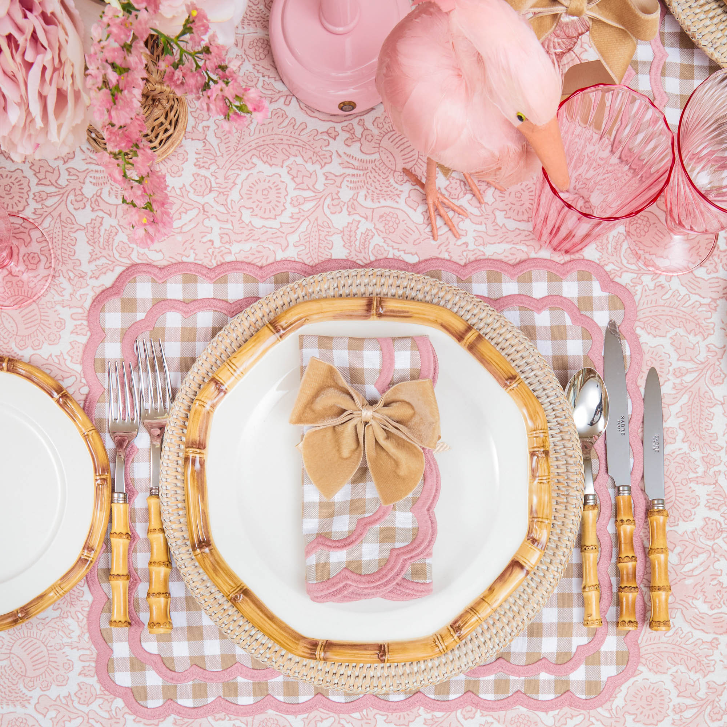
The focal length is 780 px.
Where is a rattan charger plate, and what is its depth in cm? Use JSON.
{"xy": [558, 473], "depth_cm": 59.1}
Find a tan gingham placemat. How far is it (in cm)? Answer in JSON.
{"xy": [193, 636], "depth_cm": 61.9}
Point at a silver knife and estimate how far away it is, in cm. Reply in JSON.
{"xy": [621, 472], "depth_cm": 61.8}
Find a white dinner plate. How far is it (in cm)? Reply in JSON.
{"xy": [278, 490], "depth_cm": 60.5}
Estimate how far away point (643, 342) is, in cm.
63.9
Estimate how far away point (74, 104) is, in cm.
45.9
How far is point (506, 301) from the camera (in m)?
0.632
